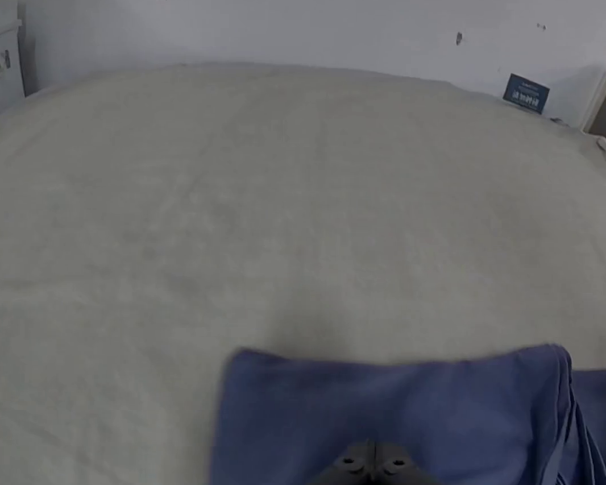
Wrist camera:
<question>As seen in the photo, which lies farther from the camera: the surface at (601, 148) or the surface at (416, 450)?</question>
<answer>the surface at (601, 148)</answer>
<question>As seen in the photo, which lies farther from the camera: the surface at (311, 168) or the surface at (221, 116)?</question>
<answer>the surface at (221, 116)</answer>
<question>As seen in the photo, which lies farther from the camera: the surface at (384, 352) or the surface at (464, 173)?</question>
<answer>the surface at (464, 173)</answer>
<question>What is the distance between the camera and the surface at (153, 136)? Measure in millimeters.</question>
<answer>405 mm</answer>
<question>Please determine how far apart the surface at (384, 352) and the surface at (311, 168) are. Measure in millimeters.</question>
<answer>221 mm</answer>
